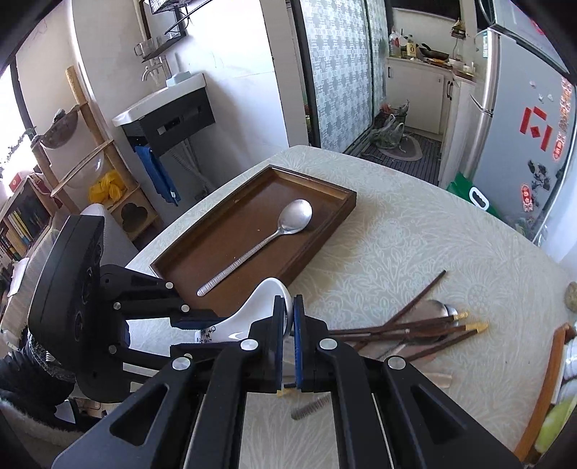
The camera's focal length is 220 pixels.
Query: Could you estimate how far the wall-mounted sink at pixel (x=166, y=108) is from the camera? [cm]
Result: 65.5 cm
Query: Could you estimate how far the surface at (x=390, y=75) is from the camera? [cm]
Result: 136.0 cm
Query: Could you estimate how far the surface at (x=214, y=263) is from the camera? [cm]
Result: 29.3 cm
Query: Could you estimate how far the surface at (x=223, y=118) is from the camera? [cm]
Result: 82.6 cm
Query: Could you estimate how far the surface at (x=213, y=424) is from the camera? [cm]
Result: 4.1 cm
Query: Could you estimate how far the surface at (x=280, y=58) is from the camera? [cm]
Result: 52.1 cm
Query: How far from the camera would you say the surface at (x=322, y=148) is? [cm]
Result: 104.0 cm
